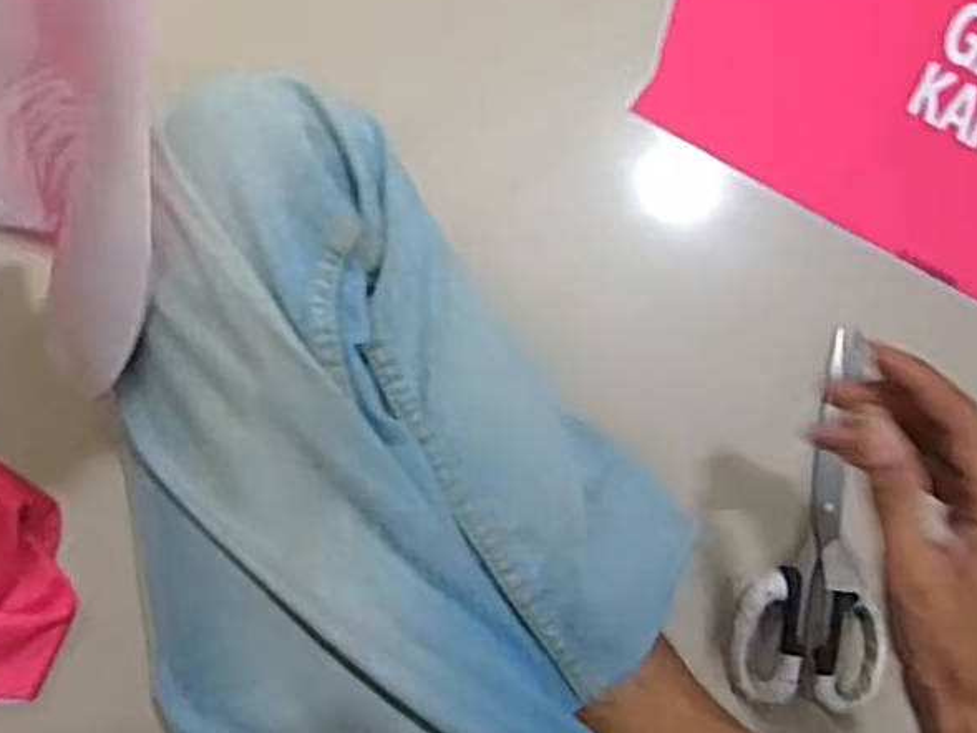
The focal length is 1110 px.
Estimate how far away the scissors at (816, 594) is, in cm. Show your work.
Opposite edges: (843, 328), (802, 701)
Real span parallel to the image plane ~ 20.3 cm
Apparent span = sqrt((843 - 802)**2 + (701 - 328)**2) = 375 px
Depth = focal length * real span / apparent span = 1110 * 20.3 / 375 = 60.1 cm
